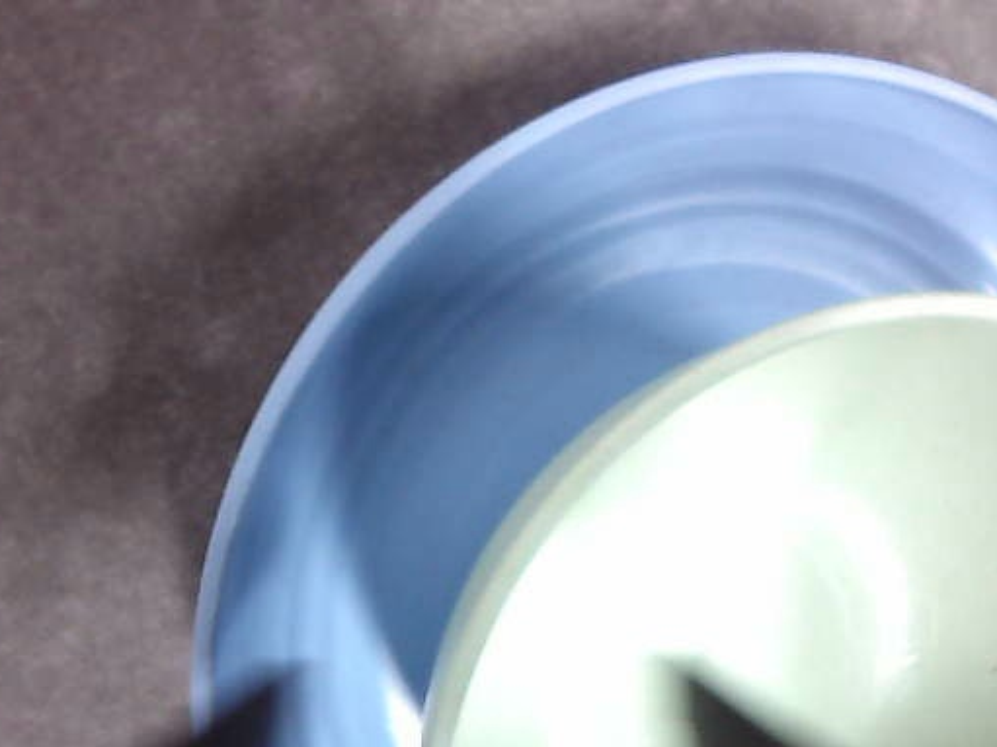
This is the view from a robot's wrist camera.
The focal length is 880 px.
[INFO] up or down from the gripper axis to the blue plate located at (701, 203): up
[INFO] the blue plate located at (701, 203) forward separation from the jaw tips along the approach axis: 5.9 centimeters
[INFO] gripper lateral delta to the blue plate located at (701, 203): right by 3.7 centimeters
